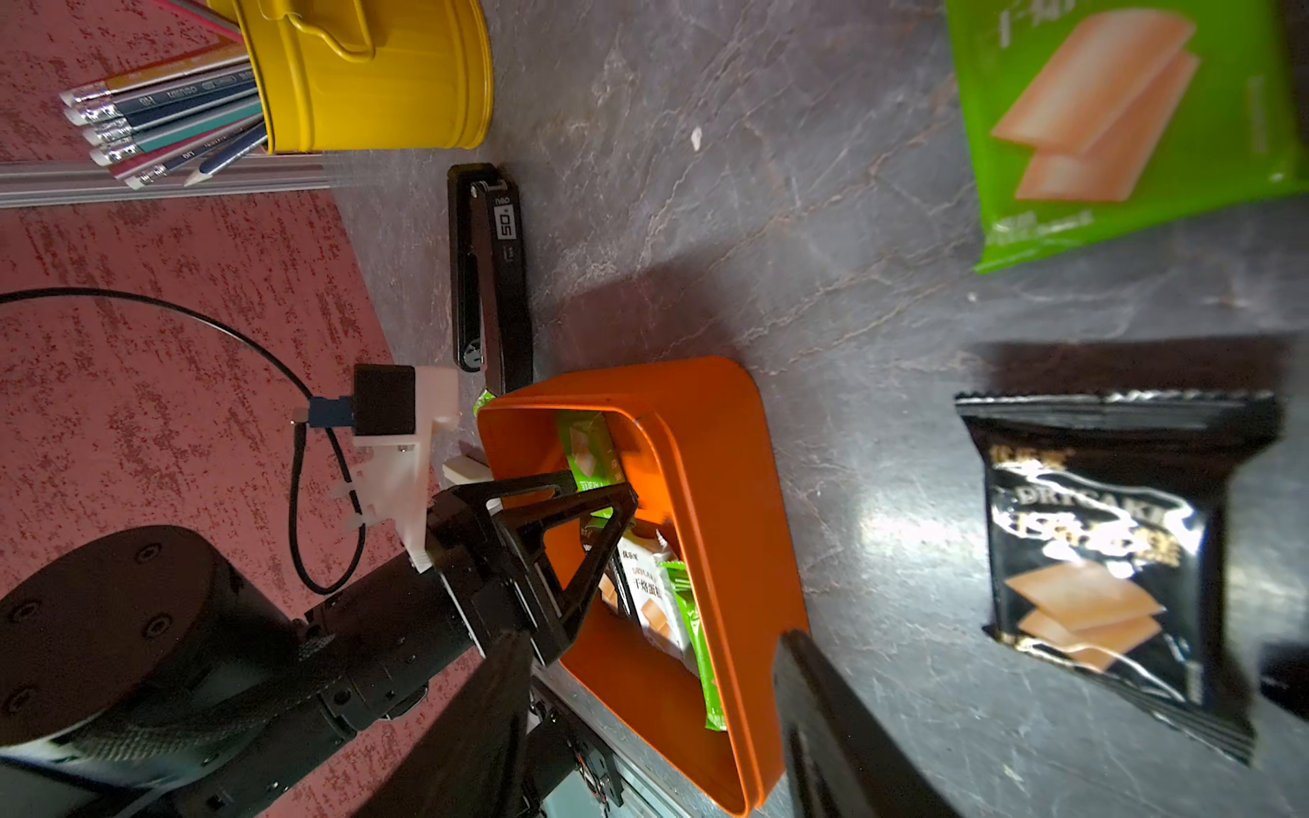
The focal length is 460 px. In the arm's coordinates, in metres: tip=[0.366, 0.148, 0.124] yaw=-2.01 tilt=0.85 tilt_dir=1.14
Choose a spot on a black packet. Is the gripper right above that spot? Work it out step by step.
Black packet: pixel (1106, 470)
Going straight down, the gripper lands at: (892, 454)
Offset right in the image: about 0.049 m
Offset up in the image: about 0.027 m (measured in the arm's xy plane; from this camera angle, the point appears below the landing spot)
Image right, in the arm's axes = (cos(yaw), sin(yaw)) = (cos(-2.01), sin(-2.01)) = (-0.425, -0.905)
Image up, in the arm's axes = (-sin(yaw), cos(yaw)) = (0.905, -0.425)
Move = offset right * image right + offset up * image up = 0.049 * (-0.425, -0.905) + 0.027 * (0.905, -0.425) = (0.004, -0.056) m
Target = tip + move = (0.366, 0.148) + (0.004, -0.056) = (0.370, 0.092) m
Length of the move = sqrt(0.004^2 + (-0.056)^2) = 0.056 m
Lined up (within 0.02 m)? 0.056 >= 0.02, so no
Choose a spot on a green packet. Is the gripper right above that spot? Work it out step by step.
Green packet: pixel (1129, 103)
Going straight down, the gripper lands at: (892, 454)
Offset right in the image: about 0.030 m
Offset up in the image: about 0.097 m
Image right, in the arm's axes = (cos(yaw), sin(yaw)) = (cos(-2.01), sin(-2.01)) = (-0.425, -0.905)
Image up, in the arm's axes = (-sin(yaw), cos(yaw)) = (0.905, -0.425)
Move = offset right * image right + offset up * image up = 0.030 * (-0.425, -0.905) + 0.097 * (0.905, -0.425) = (0.075, -0.068) m
Target = tip + move = (0.366, 0.148) + (0.075, -0.068) = (0.441, 0.080) m
Length of the move = sqrt(0.075^2 + (-0.068)^2) = 0.101 m
Lined up (within 0.02 m)? 0.101 >= 0.02, so no
